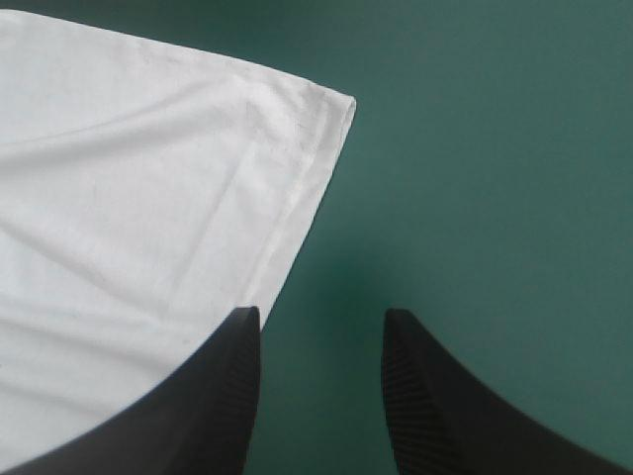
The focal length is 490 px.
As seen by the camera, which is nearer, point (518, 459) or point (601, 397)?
point (518, 459)

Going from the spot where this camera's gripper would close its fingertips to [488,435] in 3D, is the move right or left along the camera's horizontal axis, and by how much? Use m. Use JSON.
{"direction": "right", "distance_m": 0.023}

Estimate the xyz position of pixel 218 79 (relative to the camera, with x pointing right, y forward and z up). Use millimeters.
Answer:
(-60, 304, 84)

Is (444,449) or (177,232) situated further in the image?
(177,232)

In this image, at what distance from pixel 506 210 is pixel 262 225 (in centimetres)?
14.2

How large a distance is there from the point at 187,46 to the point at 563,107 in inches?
9.07

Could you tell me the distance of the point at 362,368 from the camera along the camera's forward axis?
278 millimetres

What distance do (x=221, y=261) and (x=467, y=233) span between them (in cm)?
14.5

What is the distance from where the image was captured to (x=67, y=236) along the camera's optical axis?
29.7 centimetres

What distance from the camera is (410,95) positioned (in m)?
0.296

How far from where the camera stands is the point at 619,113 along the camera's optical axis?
28.5 cm

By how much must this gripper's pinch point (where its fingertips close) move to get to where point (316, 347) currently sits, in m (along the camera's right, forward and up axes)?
(-0.001, 0.158, -0.044)

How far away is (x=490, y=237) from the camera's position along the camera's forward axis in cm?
28.1

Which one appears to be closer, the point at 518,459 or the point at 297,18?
the point at 518,459

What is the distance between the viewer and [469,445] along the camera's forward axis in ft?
0.216

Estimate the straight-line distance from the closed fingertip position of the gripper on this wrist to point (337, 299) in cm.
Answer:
16.2

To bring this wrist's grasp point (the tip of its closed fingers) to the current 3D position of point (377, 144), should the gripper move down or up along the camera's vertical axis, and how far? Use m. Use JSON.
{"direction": "up", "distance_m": 0.074}

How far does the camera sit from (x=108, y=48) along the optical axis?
0.312 m

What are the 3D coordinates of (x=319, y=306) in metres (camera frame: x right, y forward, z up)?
(0.003, 0.283, -0.053)

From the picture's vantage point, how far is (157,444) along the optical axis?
6.5cm

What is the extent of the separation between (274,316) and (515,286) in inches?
5.44

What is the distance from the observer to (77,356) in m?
0.288

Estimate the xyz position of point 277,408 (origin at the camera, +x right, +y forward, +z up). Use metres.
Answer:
(-0.022, 0.278, -0.110)

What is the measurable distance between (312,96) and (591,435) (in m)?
0.246

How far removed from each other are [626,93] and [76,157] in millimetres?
330
